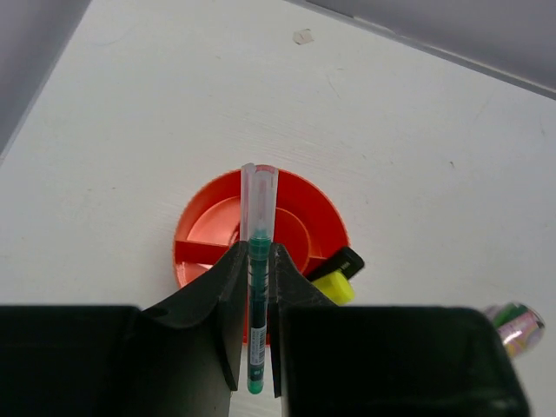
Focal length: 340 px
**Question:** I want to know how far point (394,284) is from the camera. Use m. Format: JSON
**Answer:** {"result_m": 0.393}

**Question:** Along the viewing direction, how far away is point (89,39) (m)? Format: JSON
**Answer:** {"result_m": 0.411}

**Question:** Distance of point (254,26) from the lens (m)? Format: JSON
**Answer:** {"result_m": 0.458}

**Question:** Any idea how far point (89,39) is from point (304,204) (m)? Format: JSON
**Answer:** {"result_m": 0.337}

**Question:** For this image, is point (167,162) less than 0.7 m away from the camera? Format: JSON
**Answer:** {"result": true}

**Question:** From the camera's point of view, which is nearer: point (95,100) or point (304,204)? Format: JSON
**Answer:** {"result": "point (304,204)"}

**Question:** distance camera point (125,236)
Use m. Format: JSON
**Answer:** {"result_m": 0.355}

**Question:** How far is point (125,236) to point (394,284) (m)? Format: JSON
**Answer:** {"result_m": 0.303}

